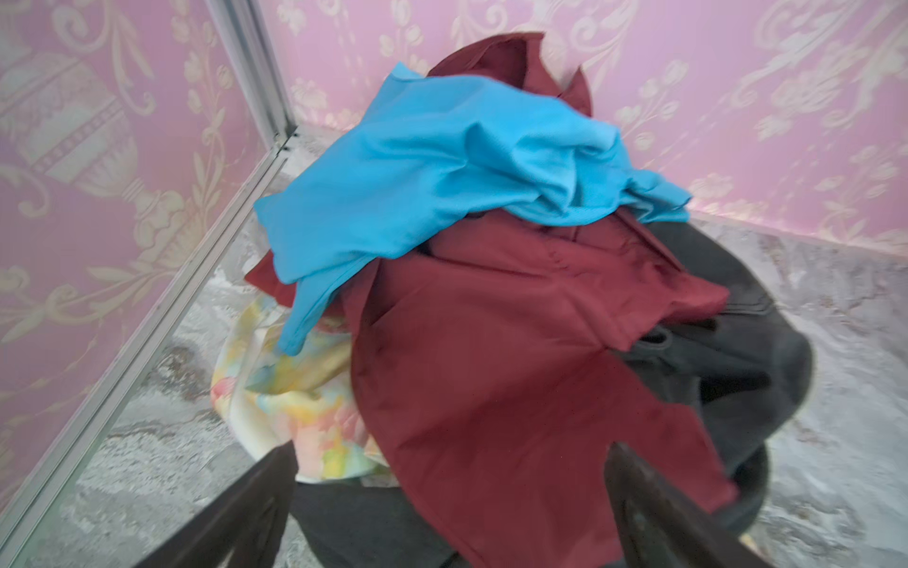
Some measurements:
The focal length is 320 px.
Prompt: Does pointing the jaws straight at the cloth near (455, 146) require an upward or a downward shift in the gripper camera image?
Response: Up

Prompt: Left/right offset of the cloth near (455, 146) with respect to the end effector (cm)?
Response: Right by 0.6 cm

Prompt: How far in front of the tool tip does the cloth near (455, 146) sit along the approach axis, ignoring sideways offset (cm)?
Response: Approximately 16.8 cm

